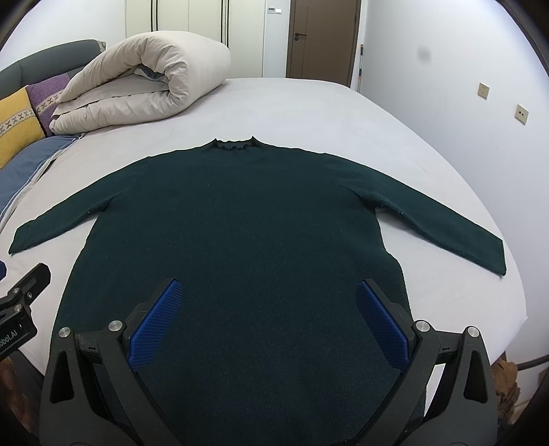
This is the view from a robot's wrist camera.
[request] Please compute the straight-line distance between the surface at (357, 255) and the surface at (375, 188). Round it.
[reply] 17 cm
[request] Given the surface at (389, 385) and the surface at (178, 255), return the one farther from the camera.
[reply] The surface at (178, 255)
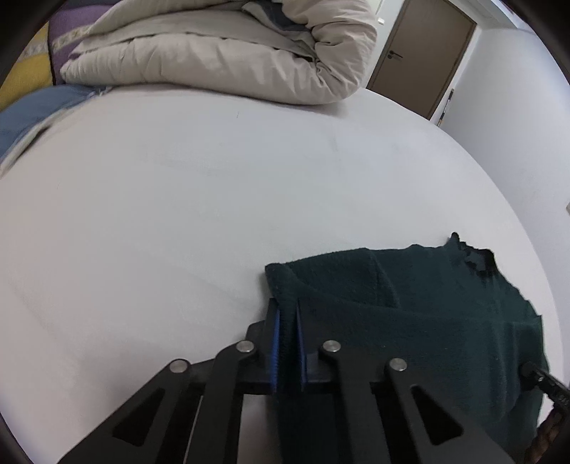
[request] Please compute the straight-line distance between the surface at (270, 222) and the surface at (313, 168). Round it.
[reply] 10 cm
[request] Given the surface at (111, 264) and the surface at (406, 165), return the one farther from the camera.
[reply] The surface at (406, 165)
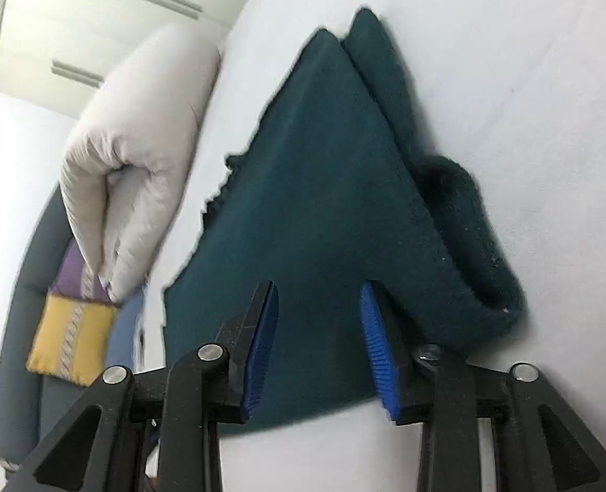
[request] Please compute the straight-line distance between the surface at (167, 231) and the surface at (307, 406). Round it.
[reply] 74 cm
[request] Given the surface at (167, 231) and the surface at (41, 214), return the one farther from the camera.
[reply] The surface at (41, 214)
